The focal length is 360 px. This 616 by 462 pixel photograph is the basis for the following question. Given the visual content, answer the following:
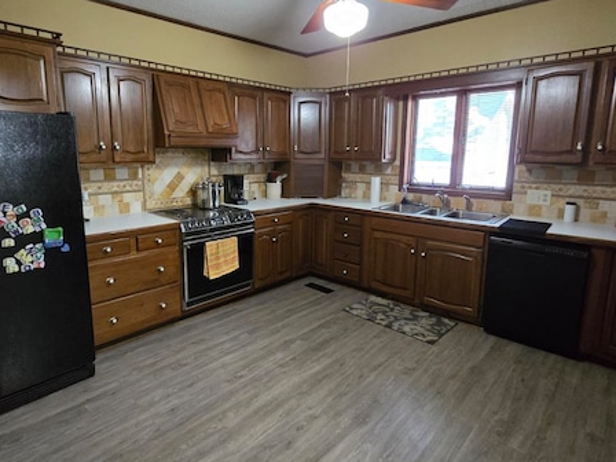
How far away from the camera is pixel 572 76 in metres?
2.78

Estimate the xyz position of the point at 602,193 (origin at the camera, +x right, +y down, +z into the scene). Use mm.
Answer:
(2258, -310, 3051)

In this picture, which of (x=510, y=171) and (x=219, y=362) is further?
(x=510, y=171)

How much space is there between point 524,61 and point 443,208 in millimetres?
1399

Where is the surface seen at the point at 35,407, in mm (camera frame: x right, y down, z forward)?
(-1591, 1020, 2014)

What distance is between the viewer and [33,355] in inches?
79.3

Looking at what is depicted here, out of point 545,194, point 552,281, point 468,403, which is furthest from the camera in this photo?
point 545,194

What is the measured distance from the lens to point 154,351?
2.63 m

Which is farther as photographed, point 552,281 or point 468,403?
point 552,281

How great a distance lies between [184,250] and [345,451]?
1.83 metres

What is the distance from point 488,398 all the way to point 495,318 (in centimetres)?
85

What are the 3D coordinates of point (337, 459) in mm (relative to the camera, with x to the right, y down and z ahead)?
(127, 1094, 1838)

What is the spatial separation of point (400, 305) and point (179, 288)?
204 cm

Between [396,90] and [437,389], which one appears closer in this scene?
[437,389]

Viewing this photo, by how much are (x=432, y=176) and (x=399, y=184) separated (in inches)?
13.5

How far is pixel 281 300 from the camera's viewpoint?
142 inches

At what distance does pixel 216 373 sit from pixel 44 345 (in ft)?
3.46

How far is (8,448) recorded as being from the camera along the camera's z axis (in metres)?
1.73

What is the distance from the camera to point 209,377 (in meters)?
2.38

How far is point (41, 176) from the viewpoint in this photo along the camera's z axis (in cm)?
188

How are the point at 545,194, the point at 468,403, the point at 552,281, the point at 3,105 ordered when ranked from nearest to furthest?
the point at 3,105 → the point at 468,403 → the point at 552,281 → the point at 545,194

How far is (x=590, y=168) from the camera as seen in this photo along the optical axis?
2941 mm

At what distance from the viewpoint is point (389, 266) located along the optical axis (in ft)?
11.8
